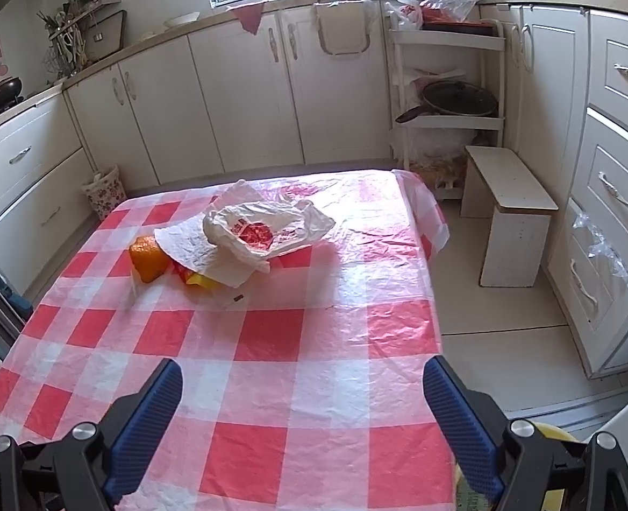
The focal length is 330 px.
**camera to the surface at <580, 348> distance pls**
56.5 cm

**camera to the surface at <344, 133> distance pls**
124.3 cm

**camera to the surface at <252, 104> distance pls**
120.5 cm

